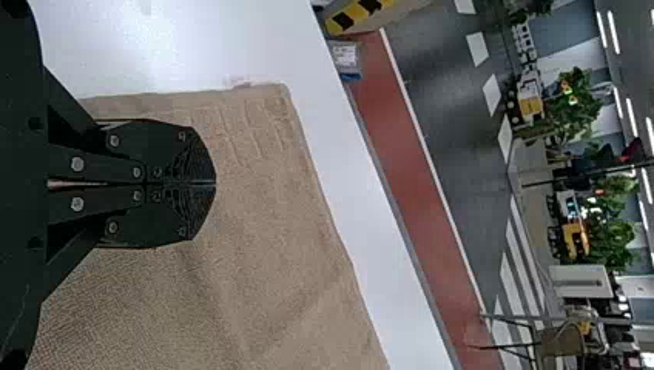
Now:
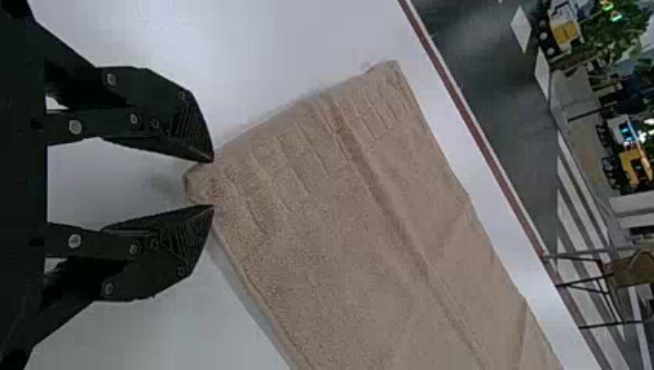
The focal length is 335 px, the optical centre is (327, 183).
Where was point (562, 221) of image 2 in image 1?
[503, 281]
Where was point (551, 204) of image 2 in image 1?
[495, 263]
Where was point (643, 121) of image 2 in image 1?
[587, 198]
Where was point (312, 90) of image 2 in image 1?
[124, 95]
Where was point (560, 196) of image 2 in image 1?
[505, 258]
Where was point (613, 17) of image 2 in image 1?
[570, 101]
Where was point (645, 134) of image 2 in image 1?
[587, 211]
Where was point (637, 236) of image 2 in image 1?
[570, 306]
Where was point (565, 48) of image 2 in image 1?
[528, 120]
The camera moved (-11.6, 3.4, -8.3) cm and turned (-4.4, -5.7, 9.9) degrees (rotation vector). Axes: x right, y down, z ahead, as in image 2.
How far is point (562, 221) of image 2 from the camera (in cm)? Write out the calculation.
Same point in image 1: (503, 281)
Lens distortion: small
Corrected for the turn = (503, 281) rotated by (4.4, 5.7, -9.9) degrees = (558, 223)
Disparity in x = 558 - 562 = -4 px, too small to triangulate
Estimated depth: about 410.3 cm
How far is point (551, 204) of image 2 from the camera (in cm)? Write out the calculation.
Same point in image 1: (495, 263)
Lens distortion: small
Corrected for the turn = (495, 263) rotated by (4.4, 5.7, -9.9) degrees = (546, 206)
Disparity in x = 546 - 551 = -5 px, too small to triangulate
Estimated depth: about 402.9 cm
